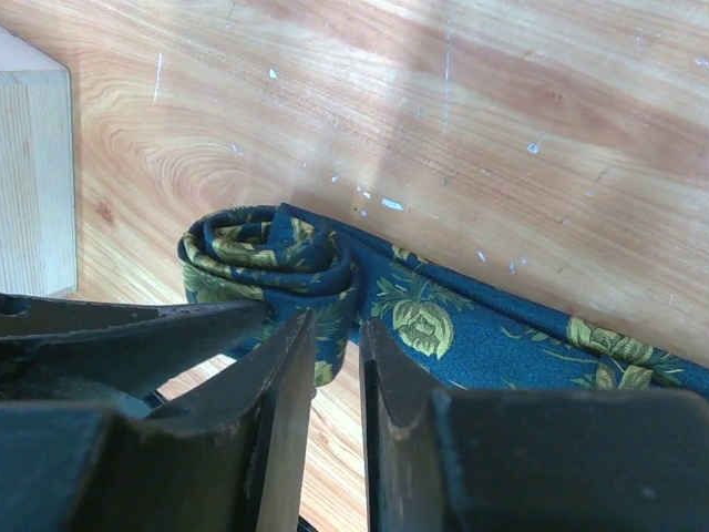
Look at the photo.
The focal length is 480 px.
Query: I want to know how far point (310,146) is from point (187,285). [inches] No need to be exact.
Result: Around 3 in
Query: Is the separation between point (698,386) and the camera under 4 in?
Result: No
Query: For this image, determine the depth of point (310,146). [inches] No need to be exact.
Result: Around 7 in
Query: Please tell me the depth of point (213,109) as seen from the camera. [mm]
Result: Around 210 mm
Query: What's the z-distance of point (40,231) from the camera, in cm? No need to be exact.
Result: Around 29 cm
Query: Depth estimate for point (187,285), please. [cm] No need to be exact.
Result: Around 18 cm
